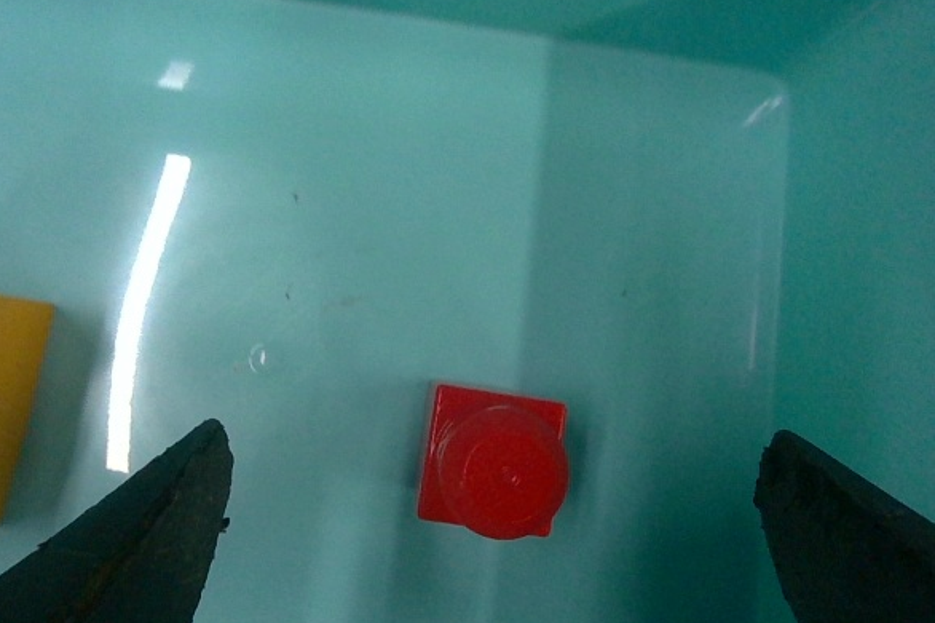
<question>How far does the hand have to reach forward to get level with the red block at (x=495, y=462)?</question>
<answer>0.022 m from the fingertips.</answer>
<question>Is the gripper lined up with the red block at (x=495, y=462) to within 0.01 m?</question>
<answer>no</answer>
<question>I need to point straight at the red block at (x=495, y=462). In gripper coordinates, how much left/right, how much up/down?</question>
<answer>The gripper should go 0.004 m right and 0.025 m down.</answer>
